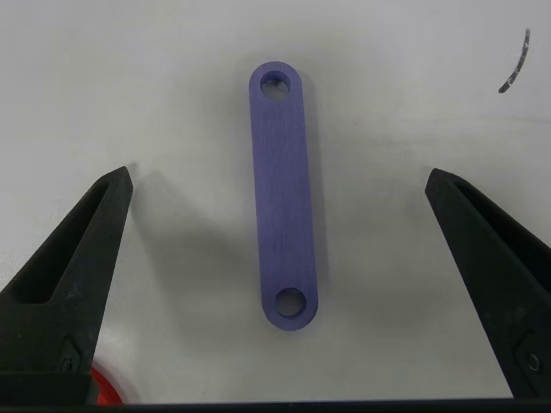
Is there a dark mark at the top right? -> Yes, a short curved one.
Give me the width of the purple strip seen at (284, 196), please. -> 1.8cm.
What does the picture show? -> A flat bar with rounded ends and a hole at each end lies on a pale surface between two black gripper fingers, with part of a red object at the bottom left.
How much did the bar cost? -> Can't tell from the photo.
